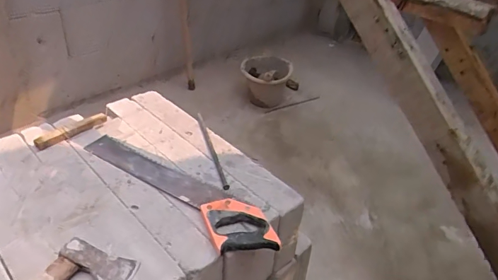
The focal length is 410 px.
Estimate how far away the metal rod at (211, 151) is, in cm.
99.3
